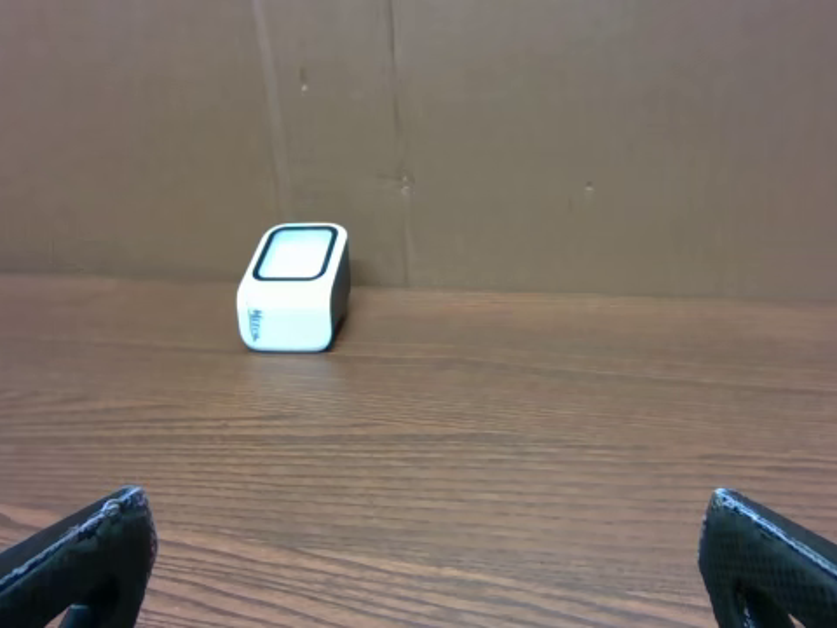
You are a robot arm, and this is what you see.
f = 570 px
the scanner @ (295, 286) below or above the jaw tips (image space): above
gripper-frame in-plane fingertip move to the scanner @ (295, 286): left: 12.0 cm; down: 12.3 cm
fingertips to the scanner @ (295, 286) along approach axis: 40.6 cm
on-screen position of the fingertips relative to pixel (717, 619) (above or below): above
